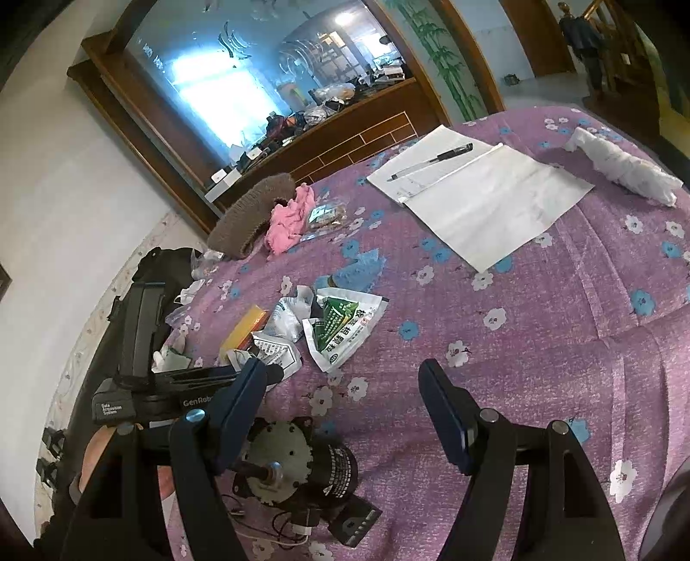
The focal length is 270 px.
### Estimate the camera's range to point column 148, row 194.
133.8 cm

### What's the camera's distance to point column 358, row 135?
89.1 cm

### From the camera's point of view, how much farther is point column 388, row 140 than point column 353, row 241?
58.0 cm

### Depth difference? point column 202, row 144 vs. point column 525, row 323.
105.9 cm

### Q: distance between point column 358, row 135 and point column 202, row 144?
95.8 cm

### 200 cm: is point column 229, row 186 farther than that from the camera? (yes/no)
No

